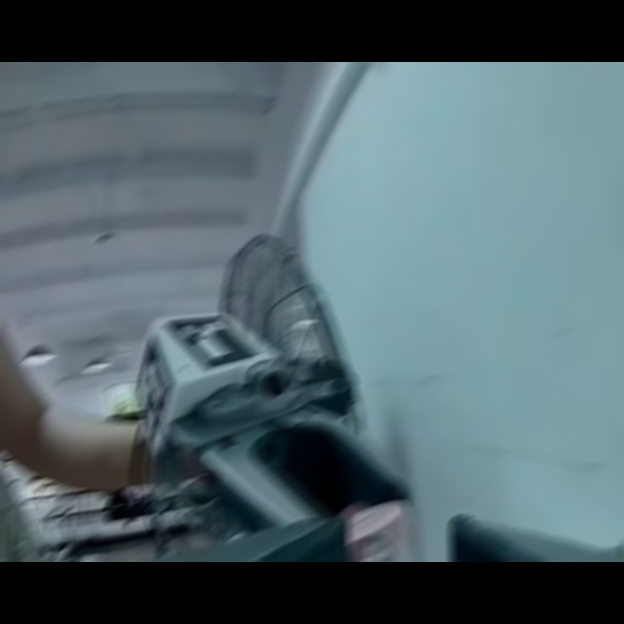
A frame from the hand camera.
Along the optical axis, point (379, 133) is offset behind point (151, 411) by 25.7 inches.
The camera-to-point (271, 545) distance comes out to 2.7 inches.
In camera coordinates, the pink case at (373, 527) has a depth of 4.9 inches.
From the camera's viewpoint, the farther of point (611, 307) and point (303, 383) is point (303, 383).
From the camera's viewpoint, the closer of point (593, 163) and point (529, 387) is point (593, 163).
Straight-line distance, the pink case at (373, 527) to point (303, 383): 22.7 inches.
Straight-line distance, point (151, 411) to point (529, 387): 19.1 inches.
